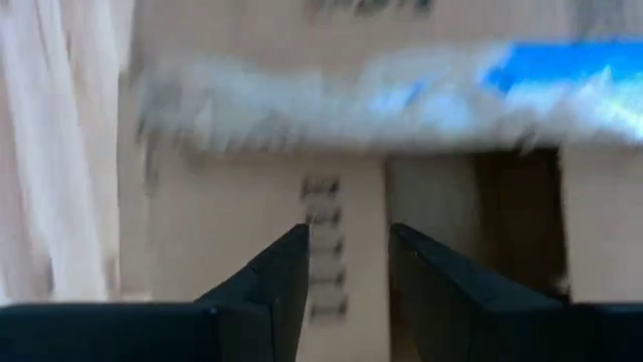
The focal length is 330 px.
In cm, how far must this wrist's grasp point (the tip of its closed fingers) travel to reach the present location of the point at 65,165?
29.9

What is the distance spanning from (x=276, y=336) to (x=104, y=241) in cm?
29.0

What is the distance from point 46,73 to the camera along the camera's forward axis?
289mm

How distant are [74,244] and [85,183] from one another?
5.5cm

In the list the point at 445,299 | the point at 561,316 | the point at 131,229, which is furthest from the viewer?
the point at 131,229

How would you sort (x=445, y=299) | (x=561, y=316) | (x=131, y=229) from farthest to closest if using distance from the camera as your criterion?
1. (x=131, y=229)
2. (x=445, y=299)
3. (x=561, y=316)

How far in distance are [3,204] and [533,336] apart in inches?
15.51

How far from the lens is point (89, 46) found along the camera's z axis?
0.951 ft

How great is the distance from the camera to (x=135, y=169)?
284 millimetres

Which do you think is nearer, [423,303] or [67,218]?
[423,303]

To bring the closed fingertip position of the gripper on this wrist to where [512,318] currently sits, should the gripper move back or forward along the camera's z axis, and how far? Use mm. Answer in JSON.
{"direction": "back", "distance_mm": 60}

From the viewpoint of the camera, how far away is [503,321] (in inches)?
2.03

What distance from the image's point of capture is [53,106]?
288mm

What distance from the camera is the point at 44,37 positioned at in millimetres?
290

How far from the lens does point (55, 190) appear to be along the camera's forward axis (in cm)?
28.5

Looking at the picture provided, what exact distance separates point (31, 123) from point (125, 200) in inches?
4.34

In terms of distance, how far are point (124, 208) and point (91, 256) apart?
0.051 m

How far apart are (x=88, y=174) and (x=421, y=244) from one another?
0.308m

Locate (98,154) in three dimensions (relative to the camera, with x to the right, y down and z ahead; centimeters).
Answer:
(-20.0, -2.6, 28.6)

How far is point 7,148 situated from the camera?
0.940ft

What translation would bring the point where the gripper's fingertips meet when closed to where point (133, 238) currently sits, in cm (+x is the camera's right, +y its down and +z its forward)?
(-17.7, 2.9, 17.3)

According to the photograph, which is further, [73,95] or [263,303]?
[73,95]

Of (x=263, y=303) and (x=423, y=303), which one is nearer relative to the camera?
(x=263, y=303)

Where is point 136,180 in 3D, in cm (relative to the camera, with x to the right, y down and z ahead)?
(-16.5, -0.3, 28.4)

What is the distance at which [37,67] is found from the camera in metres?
0.289

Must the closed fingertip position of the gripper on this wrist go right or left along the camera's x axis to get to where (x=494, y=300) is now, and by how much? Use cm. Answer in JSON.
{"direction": "right", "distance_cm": 2.1}

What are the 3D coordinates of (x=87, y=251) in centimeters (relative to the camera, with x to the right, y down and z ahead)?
(-20.8, 6.0, 28.3)
